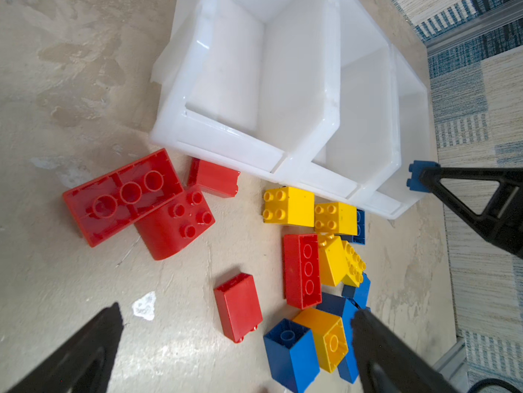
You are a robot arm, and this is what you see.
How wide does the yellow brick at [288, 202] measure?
0.031 meters
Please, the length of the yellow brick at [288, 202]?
0.046 meters
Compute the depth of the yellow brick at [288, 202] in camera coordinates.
0.224 meters
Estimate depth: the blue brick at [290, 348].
0.207 meters
